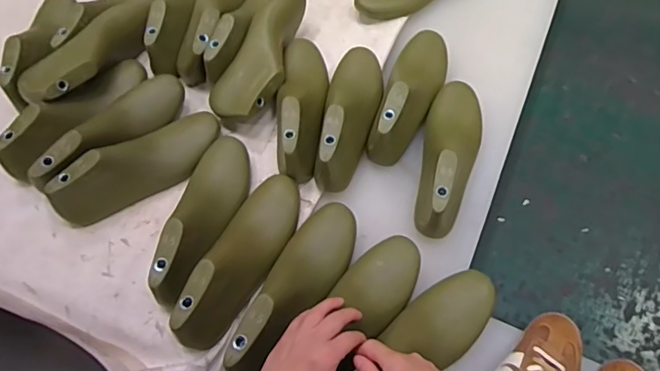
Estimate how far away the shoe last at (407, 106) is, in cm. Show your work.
Edge pixels: (439, 34), (374, 163)
Real size ≈ 22.2 cm
Size in the image = √((439 − 374)² + (163 − 34)²) = 144 px
Focal length ≈ 490 px
Depth = focal length × real size ÷ size in the image = 490 × 22.2 ÷ 144 = 75.5 cm
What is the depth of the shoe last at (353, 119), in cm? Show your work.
Edge pixels: (366, 47), (330, 191)
Real size ≈ 22.3 cm
Size in the image = √((366 − 330)² + (191 − 47)²) = 148 px
Depth = focal length × real size ÷ size in the image = 490 × 22.3 ÷ 148 = 73.8 cm
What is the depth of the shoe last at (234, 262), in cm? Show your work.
Edge pixels: (294, 182), (179, 341)
Real size ≈ 25.3 cm
Size in the image = √((294 − 179)² + (341 − 182)²) = 196 px
Depth = focal length × real size ÷ size in the image = 490 × 25.3 ÷ 196 = 63.2 cm
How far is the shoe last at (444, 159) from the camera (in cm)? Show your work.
Edge pixels: (459, 80), (440, 238)
Real size ≈ 22.7 cm
Size in the image = √((459 − 440)² + (238 − 80)²) = 159 px
Depth = focal length × real size ÷ size in the image = 490 × 22.7 ÷ 159 = 70.0 cm
